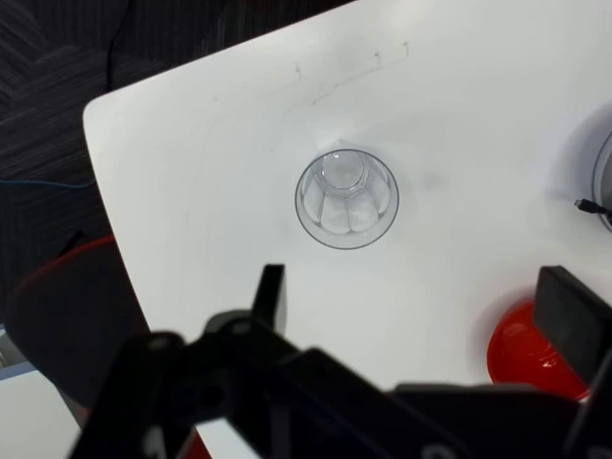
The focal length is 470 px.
Q1. Is point (93, 387) located more distant from the camera compared to point (148, 58)?
A1. Nope.

Q2. Please report the distance between the lens and point (109, 43). (in centimeters) Just the number.
A2. 135.0

Q3. Depth-wise, which is further back, point (364, 21) or point (117, 177)?
A3. point (117, 177)

Q4. Could you estimate how far point (187, 145) is from the camera? (in centimeters) Just the number.
A4. 56.6

Q5. From where this photo was taken, how far away is point (525, 333)? (in centimeters) Just the number.
A5. 61.6

